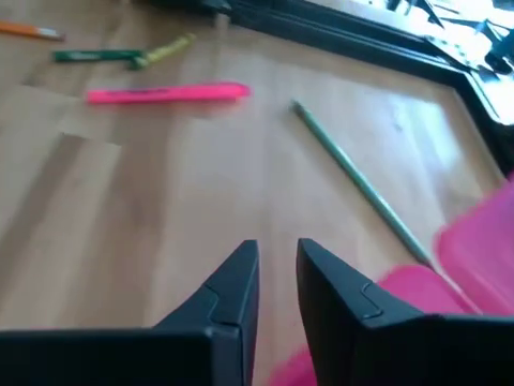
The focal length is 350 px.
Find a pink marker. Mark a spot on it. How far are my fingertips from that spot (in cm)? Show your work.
Where the fingertips would meet: at (273, 254), depth ≈ 10.9 cm
Pink marker: at (225, 90), depth ≈ 30.5 cm
Forward = object depth - fingertip depth = 30.5 - 10.9 = 19.6 cm
Right of the fingertips ≈ -2.3 cm
Down from the fingertips ≈ -11.0 cm
Total distance = sqrt(forward^2 + right^2 + down^2) = sqrt(19.6^2 + (-2.3)^2 + (-11.0)^2) = 22.6 cm
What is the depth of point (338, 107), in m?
0.349
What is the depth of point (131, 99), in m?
0.277
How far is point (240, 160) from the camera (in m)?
0.272
